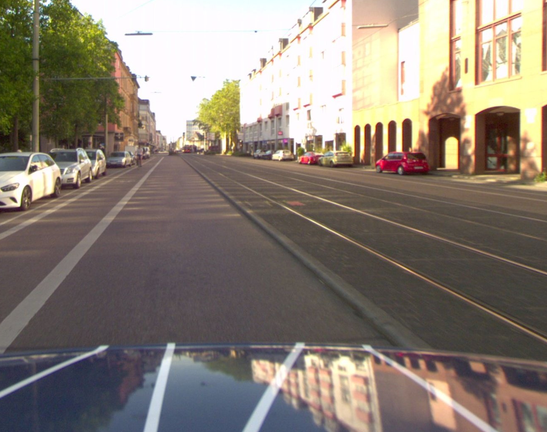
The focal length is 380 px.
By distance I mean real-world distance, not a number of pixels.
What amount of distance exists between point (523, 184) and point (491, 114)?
12.9 feet

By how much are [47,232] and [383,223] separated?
8.68m

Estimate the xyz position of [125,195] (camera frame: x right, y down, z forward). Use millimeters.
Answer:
(-5355, -668, 13100)

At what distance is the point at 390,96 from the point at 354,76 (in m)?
3.78

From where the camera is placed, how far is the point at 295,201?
52.1ft

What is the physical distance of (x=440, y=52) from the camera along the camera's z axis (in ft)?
83.8

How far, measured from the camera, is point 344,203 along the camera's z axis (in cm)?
1581

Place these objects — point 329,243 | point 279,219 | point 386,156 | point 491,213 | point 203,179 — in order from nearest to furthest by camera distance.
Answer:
point 329,243 → point 279,219 → point 491,213 → point 203,179 → point 386,156

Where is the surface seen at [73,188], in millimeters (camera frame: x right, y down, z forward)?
(-7910, -959, 13825)

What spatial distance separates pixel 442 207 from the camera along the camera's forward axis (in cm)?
1648

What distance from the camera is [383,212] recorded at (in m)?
13.8

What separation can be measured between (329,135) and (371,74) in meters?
7.55

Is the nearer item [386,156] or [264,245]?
[264,245]

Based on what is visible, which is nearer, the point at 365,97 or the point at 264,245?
the point at 264,245

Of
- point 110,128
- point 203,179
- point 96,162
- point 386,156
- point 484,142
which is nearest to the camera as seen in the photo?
point 96,162

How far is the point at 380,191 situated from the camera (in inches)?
884

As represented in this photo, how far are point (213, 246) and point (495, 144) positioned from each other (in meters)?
24.5

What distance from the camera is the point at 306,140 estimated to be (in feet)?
160

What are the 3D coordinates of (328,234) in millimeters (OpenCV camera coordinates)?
(1177, 385, 9969)

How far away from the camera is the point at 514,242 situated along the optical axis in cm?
988

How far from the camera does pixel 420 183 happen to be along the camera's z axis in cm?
2604

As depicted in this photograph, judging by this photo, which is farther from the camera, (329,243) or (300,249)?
(329,243)

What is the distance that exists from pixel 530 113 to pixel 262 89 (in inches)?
2079
